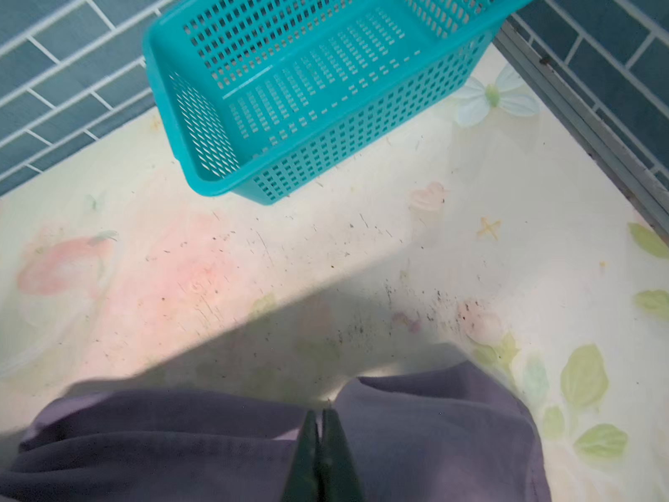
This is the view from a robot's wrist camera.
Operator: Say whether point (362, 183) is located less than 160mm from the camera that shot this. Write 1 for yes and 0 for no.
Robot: 0
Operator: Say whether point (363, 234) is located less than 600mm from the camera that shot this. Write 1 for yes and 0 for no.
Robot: 1
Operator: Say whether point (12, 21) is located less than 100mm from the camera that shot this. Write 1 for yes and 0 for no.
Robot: 0
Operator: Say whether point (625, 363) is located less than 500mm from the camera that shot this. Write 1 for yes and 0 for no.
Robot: 1
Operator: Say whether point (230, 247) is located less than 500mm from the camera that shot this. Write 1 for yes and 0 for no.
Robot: 1
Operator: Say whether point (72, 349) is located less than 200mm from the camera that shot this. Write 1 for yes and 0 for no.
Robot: 0
